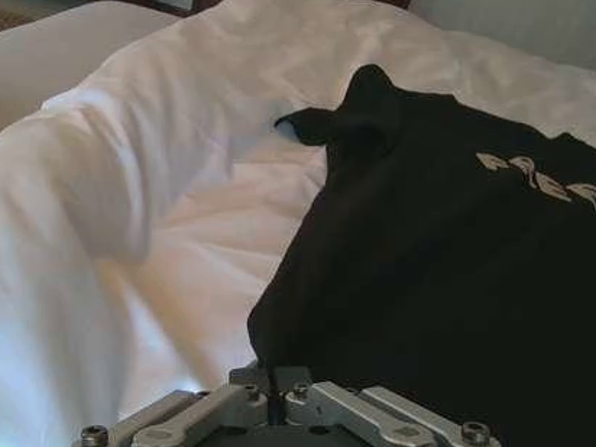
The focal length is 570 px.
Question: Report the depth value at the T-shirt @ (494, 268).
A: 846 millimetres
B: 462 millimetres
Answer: B

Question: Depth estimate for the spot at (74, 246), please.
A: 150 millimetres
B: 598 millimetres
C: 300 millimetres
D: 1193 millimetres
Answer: C

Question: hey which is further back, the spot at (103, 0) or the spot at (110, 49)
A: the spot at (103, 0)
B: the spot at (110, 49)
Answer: A

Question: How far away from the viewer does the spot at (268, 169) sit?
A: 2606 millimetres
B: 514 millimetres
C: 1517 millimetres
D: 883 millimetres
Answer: B

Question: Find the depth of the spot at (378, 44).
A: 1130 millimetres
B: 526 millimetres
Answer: A

